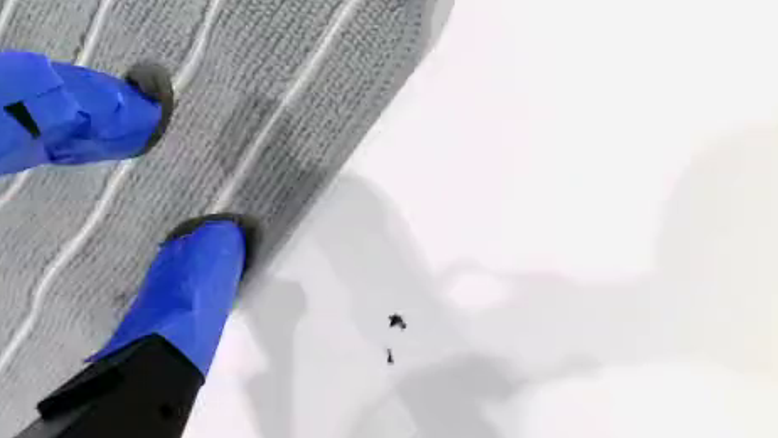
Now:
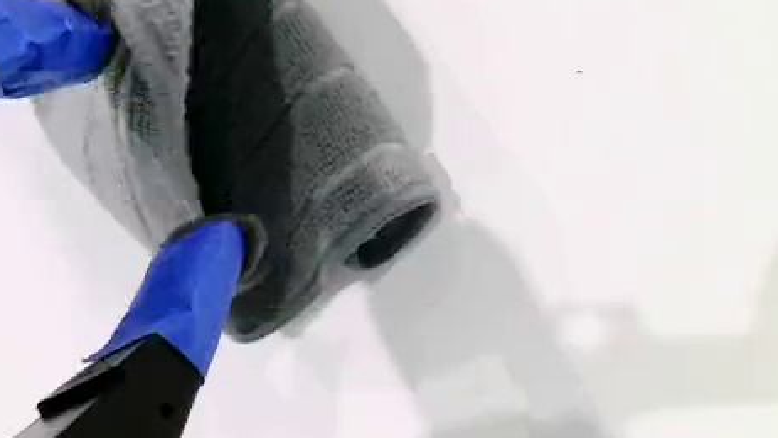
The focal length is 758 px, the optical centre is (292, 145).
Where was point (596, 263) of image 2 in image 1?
out of view
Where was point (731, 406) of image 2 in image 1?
out of view
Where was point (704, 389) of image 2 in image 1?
out of view
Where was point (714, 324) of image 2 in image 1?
out of view
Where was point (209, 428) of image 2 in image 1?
out of view
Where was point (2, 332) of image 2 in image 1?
out of view
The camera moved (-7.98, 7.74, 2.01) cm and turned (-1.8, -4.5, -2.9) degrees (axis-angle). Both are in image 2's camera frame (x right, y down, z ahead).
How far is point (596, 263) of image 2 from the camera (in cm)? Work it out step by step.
Same point in image 1: out of view, so can't triangulate
Depth by eye ≈ 18.7 cm
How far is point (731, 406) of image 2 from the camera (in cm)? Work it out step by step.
Same point in image 1: out of view, so can't triangulate
Depth by eye ≈ 17.7 cm
